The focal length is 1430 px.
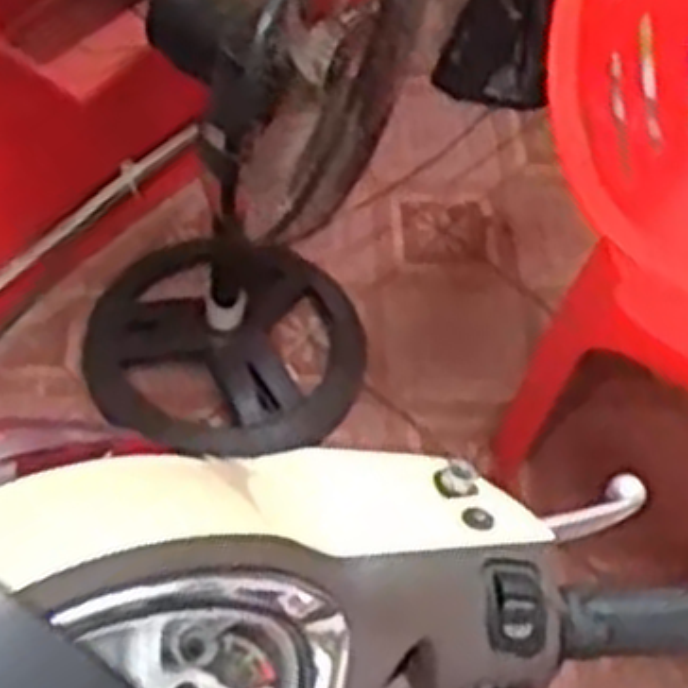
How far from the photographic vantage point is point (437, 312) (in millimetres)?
2110

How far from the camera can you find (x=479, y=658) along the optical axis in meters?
0.601

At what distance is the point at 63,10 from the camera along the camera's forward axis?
165.0 centimetres

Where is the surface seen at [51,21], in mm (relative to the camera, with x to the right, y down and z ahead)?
(-347, -383, 1653)

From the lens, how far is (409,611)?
0.591 meters

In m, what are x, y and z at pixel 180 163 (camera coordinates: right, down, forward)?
(-0.229, -0.253, 1.986)

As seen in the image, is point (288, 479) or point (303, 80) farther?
point (303, 80)

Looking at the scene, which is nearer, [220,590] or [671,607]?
[220,590]

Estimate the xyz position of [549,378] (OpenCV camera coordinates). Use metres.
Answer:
(0.236, 0.037, 1.712)

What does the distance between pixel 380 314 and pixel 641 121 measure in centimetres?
56.1

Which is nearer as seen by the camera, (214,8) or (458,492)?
(458,492)

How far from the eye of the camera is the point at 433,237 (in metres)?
2.087

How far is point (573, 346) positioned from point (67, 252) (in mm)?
720

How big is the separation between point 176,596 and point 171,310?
1.499m

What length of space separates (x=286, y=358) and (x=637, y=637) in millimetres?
1332

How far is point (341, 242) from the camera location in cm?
203.9

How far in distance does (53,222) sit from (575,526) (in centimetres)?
132.1

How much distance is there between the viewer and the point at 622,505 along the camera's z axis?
74.3 centimetres

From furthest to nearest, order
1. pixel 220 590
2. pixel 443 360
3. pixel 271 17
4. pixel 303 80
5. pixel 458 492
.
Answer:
pixel 443 360
pixel 303 80
pixel 271 17
pixel 458 492
pixel 220 590

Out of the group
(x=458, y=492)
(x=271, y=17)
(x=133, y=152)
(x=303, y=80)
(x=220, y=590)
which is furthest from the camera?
(x=133, y=152)

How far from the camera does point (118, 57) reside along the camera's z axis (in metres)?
1.557

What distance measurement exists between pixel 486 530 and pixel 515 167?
164.5cm

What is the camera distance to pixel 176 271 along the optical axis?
2.007m
